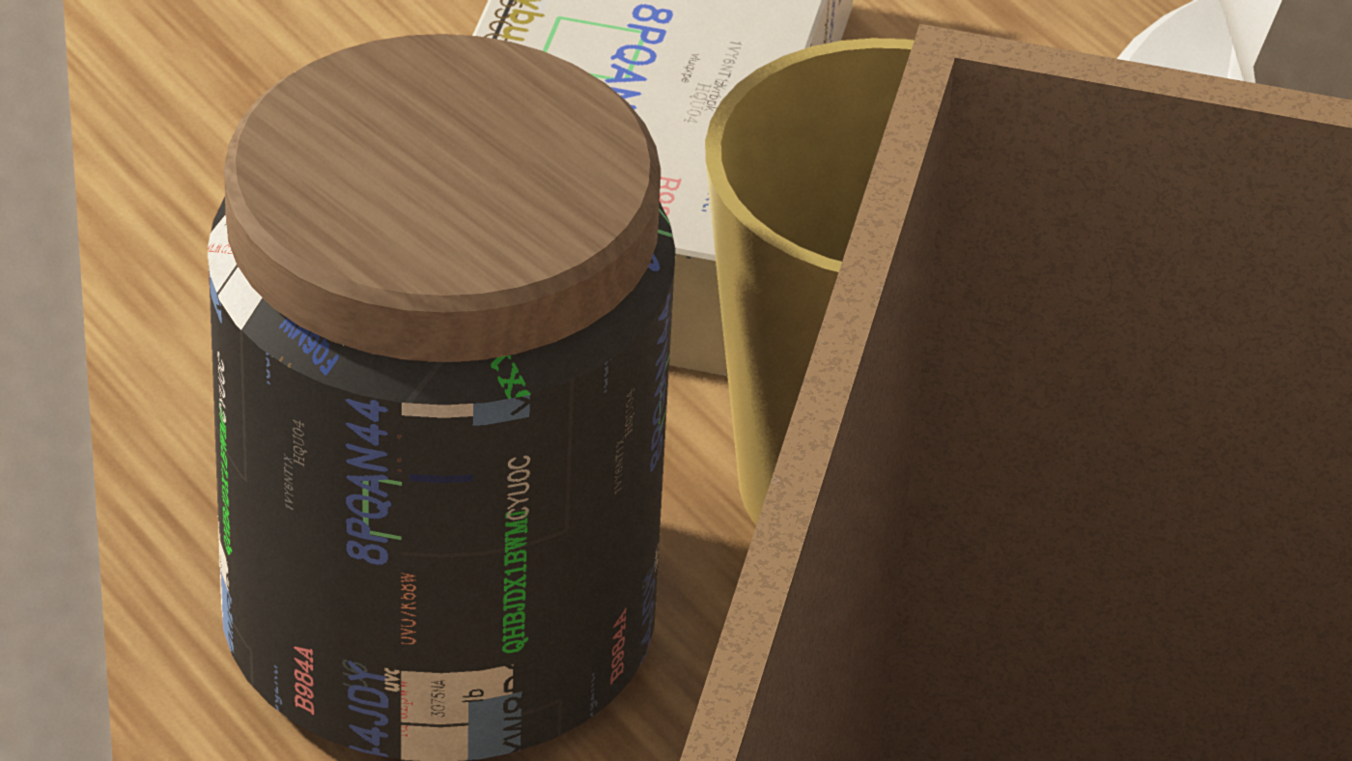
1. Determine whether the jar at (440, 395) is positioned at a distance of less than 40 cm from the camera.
No.
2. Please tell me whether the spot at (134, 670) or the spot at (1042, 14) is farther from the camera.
spot at (1042, 14)
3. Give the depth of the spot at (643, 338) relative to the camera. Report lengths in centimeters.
76.0
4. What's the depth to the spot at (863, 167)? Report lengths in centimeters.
85.3
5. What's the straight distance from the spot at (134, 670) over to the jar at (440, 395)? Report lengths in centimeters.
11.5
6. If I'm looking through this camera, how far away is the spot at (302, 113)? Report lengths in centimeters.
76.8
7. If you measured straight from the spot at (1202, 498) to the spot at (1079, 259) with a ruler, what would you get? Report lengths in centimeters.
5.4
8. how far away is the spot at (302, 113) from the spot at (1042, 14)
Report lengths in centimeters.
26.8
